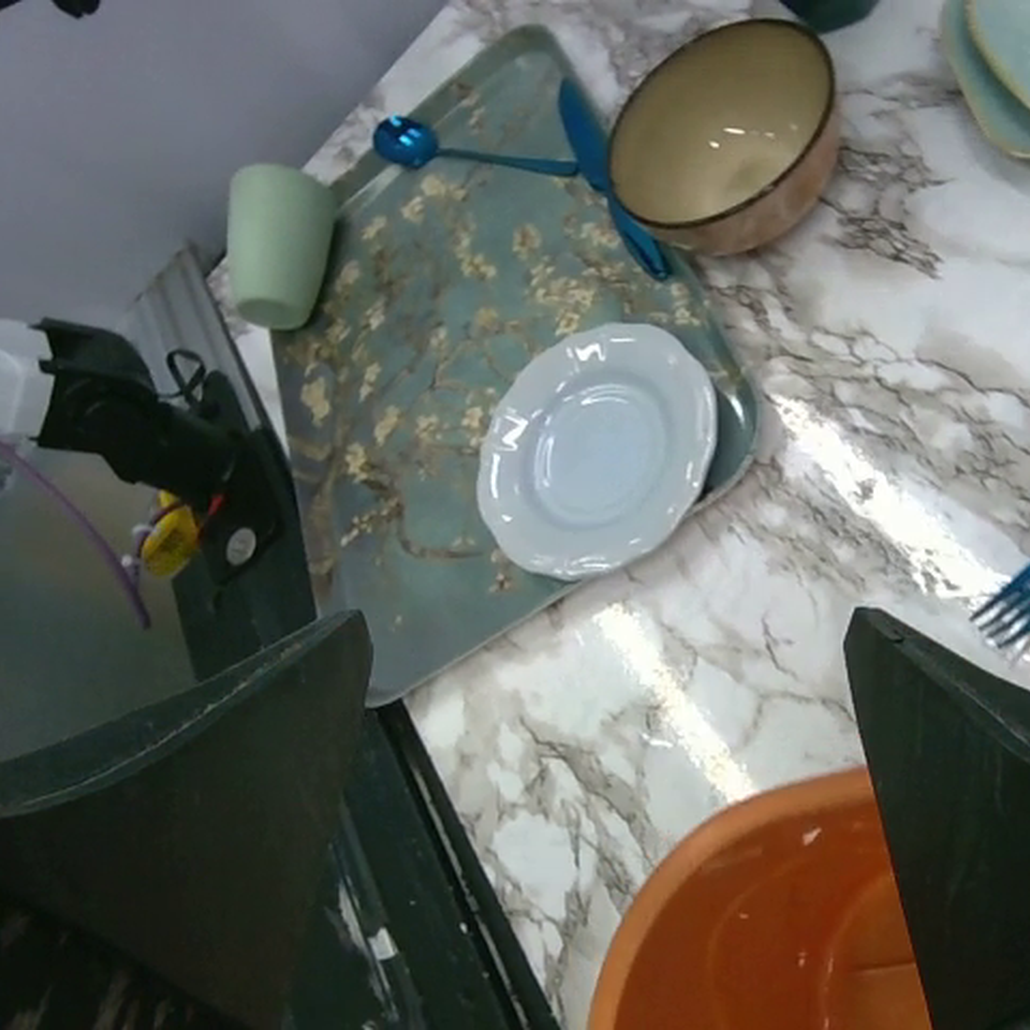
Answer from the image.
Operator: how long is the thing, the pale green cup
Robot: 12.1 cm
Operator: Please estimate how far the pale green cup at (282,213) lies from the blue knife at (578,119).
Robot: 23.7 cm
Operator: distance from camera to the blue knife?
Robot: 58.0 cm
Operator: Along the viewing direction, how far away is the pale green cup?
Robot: 63.0 cm
